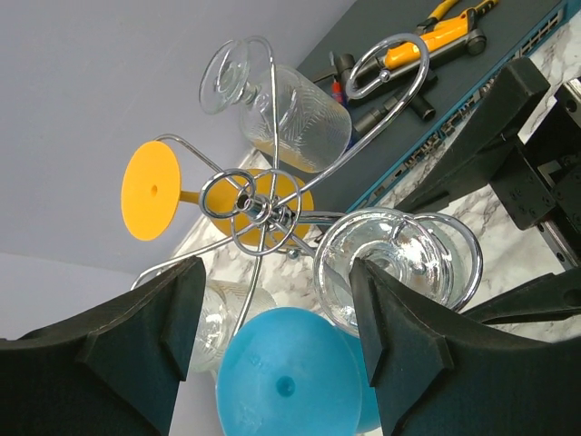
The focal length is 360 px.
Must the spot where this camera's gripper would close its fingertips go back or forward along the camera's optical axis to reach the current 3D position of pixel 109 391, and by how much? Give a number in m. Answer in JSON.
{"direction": "back", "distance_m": 0.076}

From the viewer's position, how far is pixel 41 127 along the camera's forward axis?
49.3 centimetres

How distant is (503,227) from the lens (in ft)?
1.43

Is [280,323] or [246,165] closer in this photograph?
[280,323]

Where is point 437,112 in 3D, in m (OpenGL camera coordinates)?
(0.192, 0.148, -0.474)

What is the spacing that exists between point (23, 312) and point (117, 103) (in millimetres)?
336

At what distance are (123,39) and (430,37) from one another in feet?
1.39

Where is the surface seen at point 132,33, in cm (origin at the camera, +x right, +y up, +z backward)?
(-22.0, 25.9, -48.2)

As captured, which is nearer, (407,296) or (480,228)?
(407,296)

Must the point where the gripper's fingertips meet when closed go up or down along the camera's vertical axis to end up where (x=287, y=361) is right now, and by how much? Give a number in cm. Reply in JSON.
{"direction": "down", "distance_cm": 4.9}

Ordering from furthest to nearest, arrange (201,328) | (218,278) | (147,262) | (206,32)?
(147,262)
(218,278)
(206,32)
(201,328)

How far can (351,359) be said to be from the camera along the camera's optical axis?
6.21 inches

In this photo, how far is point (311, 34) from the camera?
24.91 inches

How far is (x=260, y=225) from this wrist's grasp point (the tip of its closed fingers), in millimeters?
76

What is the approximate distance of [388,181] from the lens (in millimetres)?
510

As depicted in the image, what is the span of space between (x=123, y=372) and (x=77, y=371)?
0.060 ft

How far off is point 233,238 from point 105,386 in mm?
160

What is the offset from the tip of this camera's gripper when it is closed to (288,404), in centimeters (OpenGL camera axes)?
(0.4, -6.7, -1.7)

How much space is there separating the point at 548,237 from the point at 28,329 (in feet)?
2.02

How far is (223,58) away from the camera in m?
0.25

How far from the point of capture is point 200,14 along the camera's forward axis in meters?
0.51

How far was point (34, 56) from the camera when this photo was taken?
1.443 ft

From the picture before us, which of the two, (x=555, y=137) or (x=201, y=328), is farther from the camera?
(x=201, y=328)

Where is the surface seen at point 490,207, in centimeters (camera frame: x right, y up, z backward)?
(25.0, 1.9, -44.9)

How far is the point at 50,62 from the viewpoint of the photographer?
1.483 ft

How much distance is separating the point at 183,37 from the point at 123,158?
21.7 centimetres

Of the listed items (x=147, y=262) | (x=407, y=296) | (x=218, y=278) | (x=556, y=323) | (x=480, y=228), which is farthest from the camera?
(x=147, y=262)
